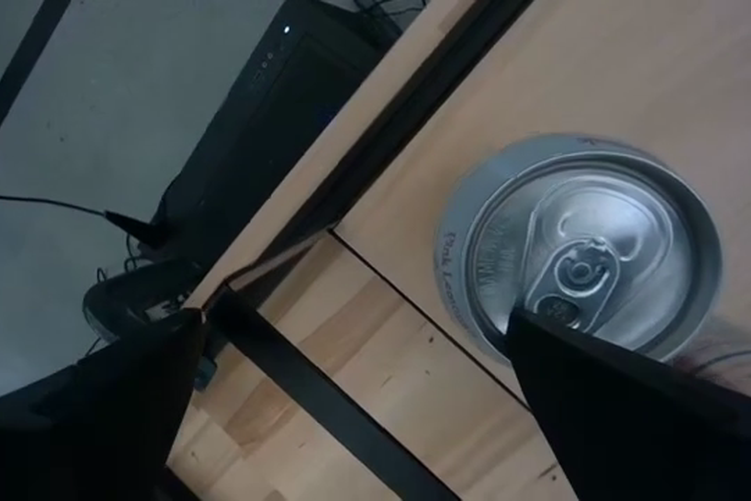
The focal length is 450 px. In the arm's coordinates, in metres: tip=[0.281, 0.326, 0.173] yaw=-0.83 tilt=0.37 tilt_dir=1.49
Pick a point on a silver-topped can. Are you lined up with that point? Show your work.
Silver-topped can: pixel (577, 237)
Going straight down, the gripper lands at: (404, 273)
Error right in the picture ~ 0.049 m
Error up in the picture ~ 0.023 m
Picture right, in the arm's axes = (cos(yaw), sin(yaw)) = (cos(-0.83), sin(-0.83)) = (0.675, -0.738)
Picture up, in the arm's axes = (-sin(yaw), cos(yaw)) = (0.738, 0.675)
Move = error right * picture right + error up * picture up = 0.049 * (0.675, -0.738) + 0.023 * (0.738, 0.675) = (0.050, -0.021) m
New position = tip + move = (0.281, 0.326) + (0.050, -0.021) = (0.331, 0.305) m
Length of the move = sqrt(0.050**2 + (-0.021)**2) = 0.054 m
Lined up (within 0.02 m)? 0.054 >= 0.02, so no
